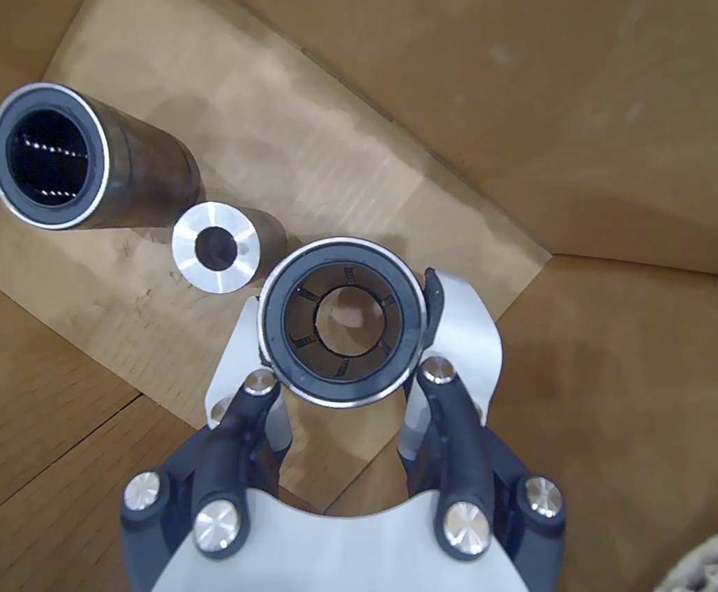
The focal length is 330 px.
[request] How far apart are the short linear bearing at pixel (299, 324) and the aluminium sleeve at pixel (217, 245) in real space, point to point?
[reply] Approx. 62 mm.
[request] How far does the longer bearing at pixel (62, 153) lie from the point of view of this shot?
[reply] Approx. 127 mm.
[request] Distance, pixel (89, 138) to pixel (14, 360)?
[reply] Approx. 138 mm.
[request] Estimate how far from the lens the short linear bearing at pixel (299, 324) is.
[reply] Approx. 110 mm.
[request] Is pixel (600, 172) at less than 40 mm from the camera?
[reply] No.
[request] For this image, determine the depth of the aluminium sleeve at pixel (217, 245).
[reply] Approx. 142 mm.
